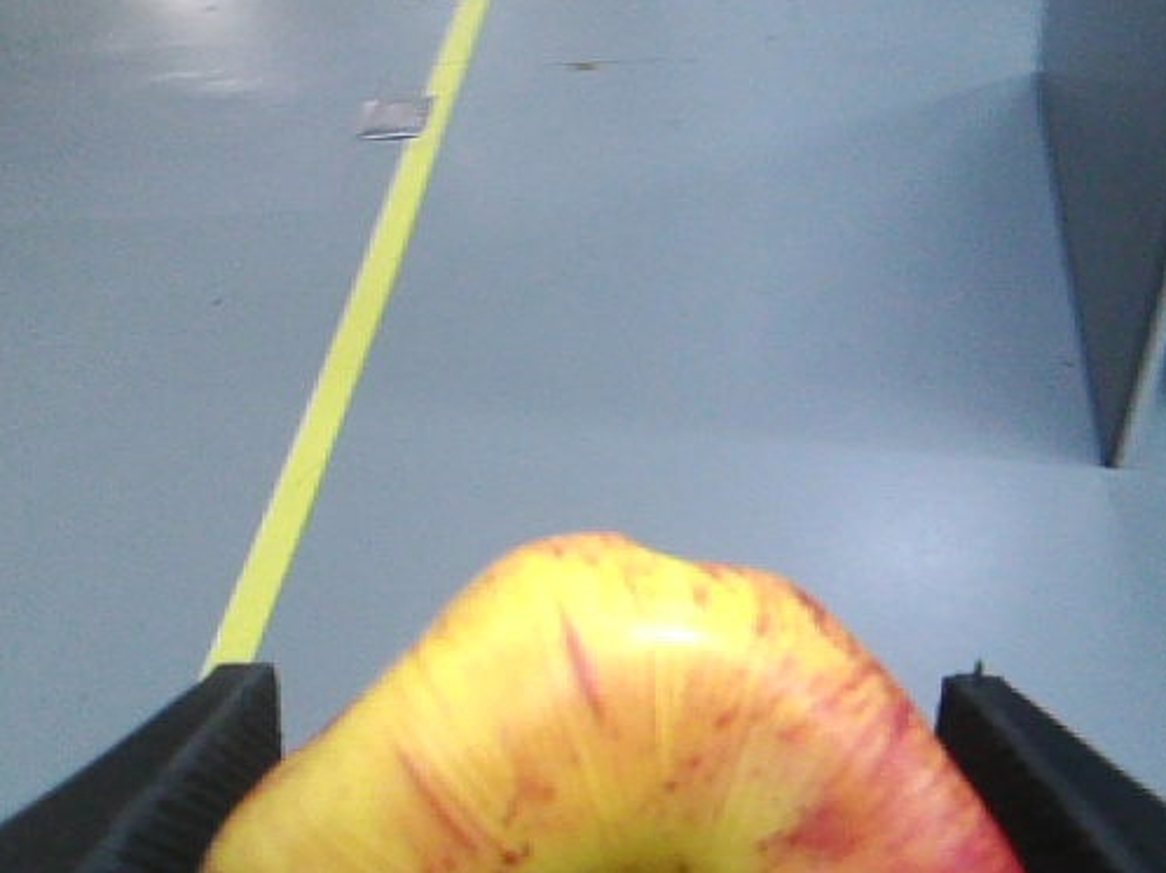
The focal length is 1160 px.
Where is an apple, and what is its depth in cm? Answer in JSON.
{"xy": [635, 817], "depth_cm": 9.5}
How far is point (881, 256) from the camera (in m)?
1.611
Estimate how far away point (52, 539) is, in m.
1.506
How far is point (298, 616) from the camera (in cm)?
137.1
